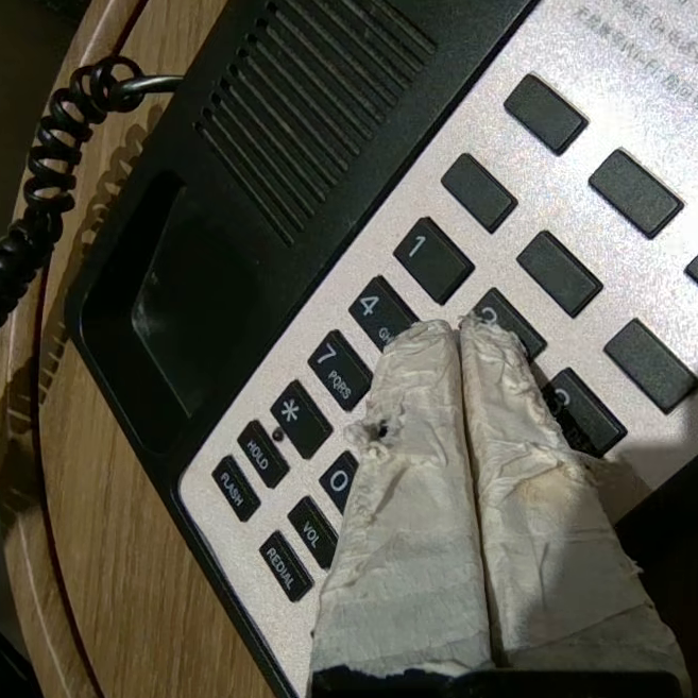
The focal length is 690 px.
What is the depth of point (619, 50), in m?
0.113
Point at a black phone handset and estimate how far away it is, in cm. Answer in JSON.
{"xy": [99, 94], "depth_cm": 23.7}
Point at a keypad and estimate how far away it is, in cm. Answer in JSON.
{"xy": [439, 267], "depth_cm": 13.3}
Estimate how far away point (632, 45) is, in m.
0.112
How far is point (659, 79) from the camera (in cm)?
11.0
